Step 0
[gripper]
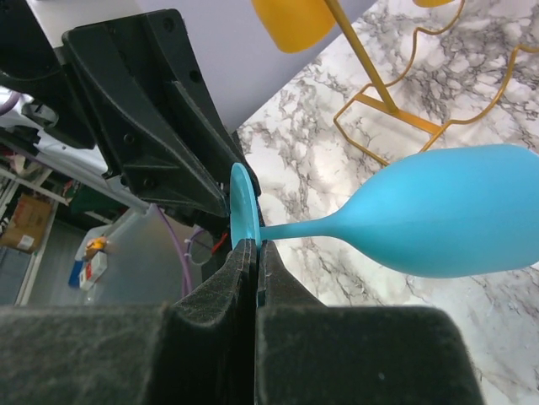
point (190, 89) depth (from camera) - 19.1 cm
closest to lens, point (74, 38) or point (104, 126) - Point (74, 38)
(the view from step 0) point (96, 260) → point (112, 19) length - 83.4 cm
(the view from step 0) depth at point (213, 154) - 19.3 cm
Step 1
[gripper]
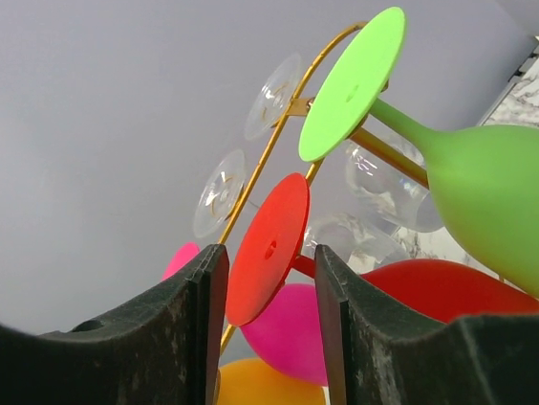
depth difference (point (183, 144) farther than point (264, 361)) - 24.6 cm
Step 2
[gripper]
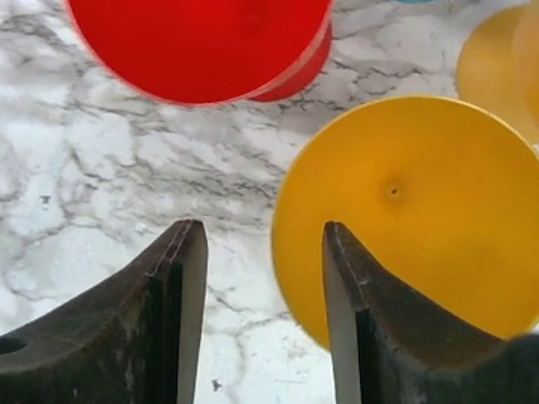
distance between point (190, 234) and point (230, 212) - 21.4 cm
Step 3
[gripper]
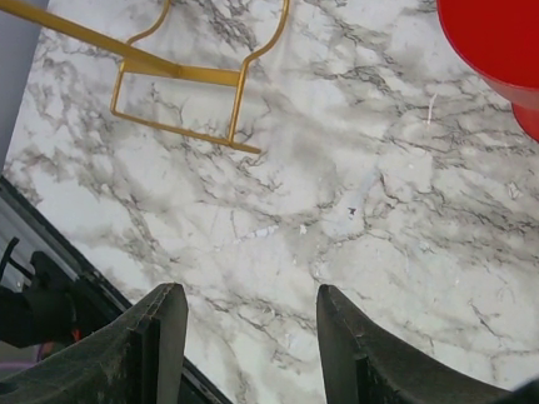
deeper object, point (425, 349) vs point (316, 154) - Point (316, 154)
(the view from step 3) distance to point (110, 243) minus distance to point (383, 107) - 18.1 cm
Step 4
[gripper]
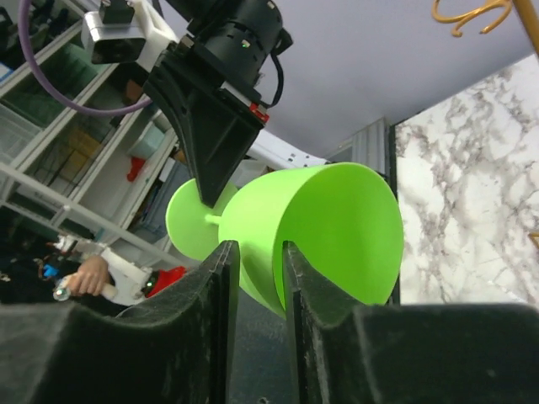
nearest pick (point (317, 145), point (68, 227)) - Point (317, 145)
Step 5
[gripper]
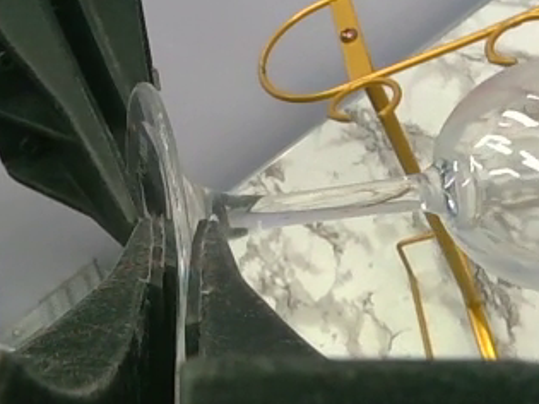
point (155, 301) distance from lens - 9.6 cm
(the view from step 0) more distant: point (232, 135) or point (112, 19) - Point (232, 135)
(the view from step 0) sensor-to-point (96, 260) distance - 87.8 cm
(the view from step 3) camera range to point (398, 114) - 36.6 cm
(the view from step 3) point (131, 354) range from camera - 9.1 cm
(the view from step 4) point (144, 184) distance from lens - 223.4 cm
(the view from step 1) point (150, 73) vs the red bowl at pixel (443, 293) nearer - The red bowl at pixel (443, 293)
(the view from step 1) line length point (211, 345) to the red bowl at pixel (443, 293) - 12.7 cm
